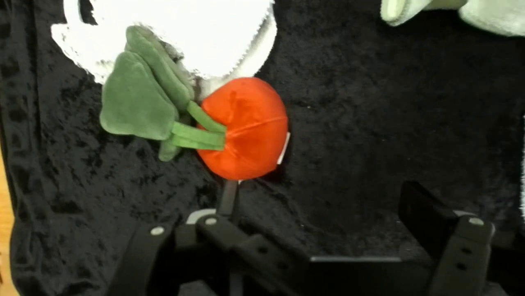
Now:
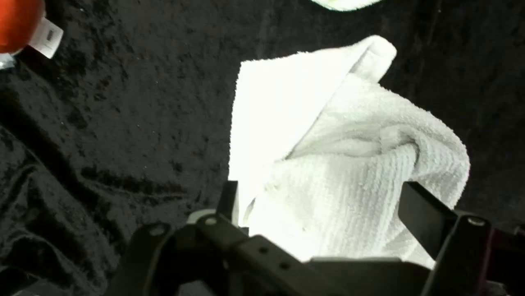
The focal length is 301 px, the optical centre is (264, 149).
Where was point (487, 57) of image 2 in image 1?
out of view
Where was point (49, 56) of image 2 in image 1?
[277, 162]
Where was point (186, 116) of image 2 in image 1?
[451, 185]
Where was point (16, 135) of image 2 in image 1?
hidden
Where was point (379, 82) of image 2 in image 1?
out of view
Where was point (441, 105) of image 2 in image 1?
out of view
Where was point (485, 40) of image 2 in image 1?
out of view
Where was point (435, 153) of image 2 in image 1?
out of view
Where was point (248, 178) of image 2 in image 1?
out of view
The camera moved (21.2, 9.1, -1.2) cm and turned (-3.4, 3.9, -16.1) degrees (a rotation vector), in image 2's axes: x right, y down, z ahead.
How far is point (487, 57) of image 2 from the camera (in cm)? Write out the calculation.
In image 1: out of view, so can't triangulate
Estimated depth ≈ 23.6 cm
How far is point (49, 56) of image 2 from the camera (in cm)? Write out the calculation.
In image 1: (277, 162)
Lens distortion: small
Without the rotation = (277, 162) rotated by (3.4, -3.9, 16.1) degrees = (255, 145)
Parallax in x = 255 − 49 = 206 px
Pixels from centre = 255 − 264 = -9 px
Depth = (focal length × move right − pixels from centre × move ahead) / parallax = (301 × 21.2 − (-9) × (-1.2)) / 206 = (6381.2 − 10.8) / 206 = 6370.4 / 206 = 30.9 cm
